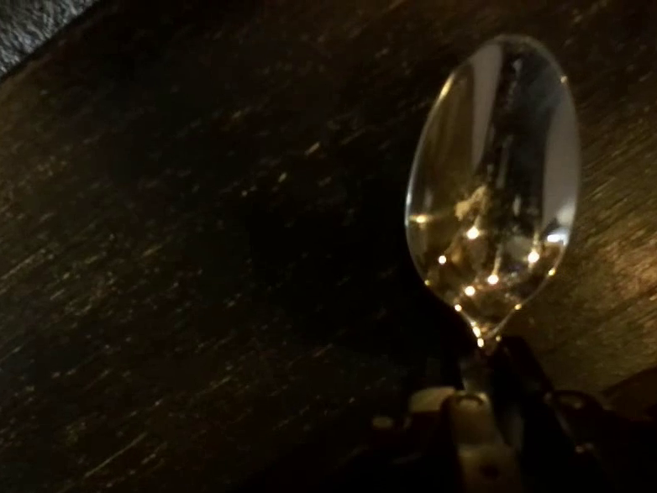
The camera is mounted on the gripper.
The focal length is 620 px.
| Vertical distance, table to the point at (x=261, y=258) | 0.0 in |
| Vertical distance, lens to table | 7.0 in |
